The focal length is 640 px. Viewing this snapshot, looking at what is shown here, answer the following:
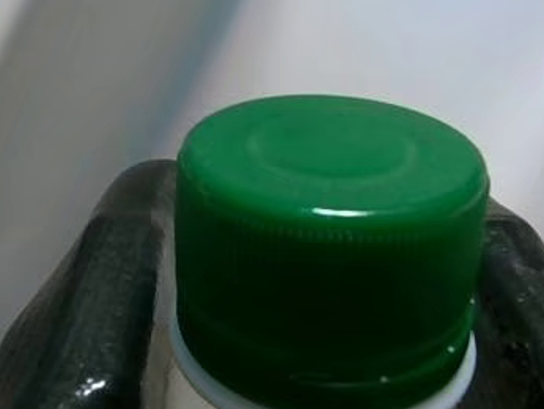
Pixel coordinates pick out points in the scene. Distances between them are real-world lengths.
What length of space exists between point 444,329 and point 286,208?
0.065 ft

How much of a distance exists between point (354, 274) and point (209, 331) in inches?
0.62

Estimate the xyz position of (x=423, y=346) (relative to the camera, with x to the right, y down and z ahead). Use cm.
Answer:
(1.4, 1.3, 6.0)

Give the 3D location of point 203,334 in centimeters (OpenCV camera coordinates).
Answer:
(-0.7, 1.2, 6.2)

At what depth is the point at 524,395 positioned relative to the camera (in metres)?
0.061

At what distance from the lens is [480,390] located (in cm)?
6.7

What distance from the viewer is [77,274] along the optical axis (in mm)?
65

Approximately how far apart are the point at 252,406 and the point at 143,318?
13mm

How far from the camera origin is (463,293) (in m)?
0.063

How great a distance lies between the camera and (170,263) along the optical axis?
68mm

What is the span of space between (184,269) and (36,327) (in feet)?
0.049

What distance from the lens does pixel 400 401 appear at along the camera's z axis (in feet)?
0.202

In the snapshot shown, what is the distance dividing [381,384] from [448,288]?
11mm

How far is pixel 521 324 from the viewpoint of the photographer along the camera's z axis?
0.209 ft

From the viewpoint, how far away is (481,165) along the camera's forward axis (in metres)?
0.063

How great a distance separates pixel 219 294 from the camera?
5.9cm

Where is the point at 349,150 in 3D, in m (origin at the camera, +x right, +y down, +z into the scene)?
(0.008, -0.005, 0.063)
